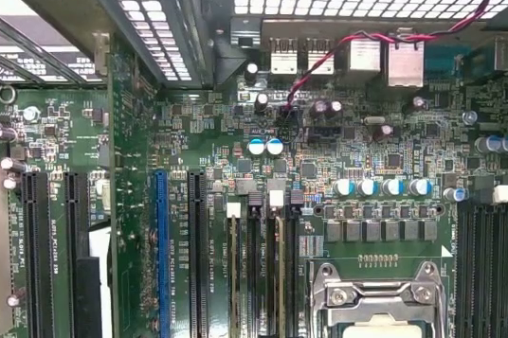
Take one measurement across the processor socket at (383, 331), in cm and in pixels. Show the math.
True size ≈ 7.3 cm
Opposite edges: (309, 332), (444, 331)
Size in pixels = √((444 - 309)² + (332 - 331)²) = 135 px
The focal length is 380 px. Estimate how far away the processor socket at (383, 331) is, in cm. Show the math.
Distance = focal length · true size / size in pixels = 380 · 7.3 / 135 = 20.5 cm
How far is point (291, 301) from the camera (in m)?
0.20
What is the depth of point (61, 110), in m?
0.19
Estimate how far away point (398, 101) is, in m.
0.20
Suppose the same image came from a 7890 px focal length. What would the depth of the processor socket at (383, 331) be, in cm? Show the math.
Distance = focal length · true size / size in pixels = 7890 · 7.3 / 135 = 426.6 cm
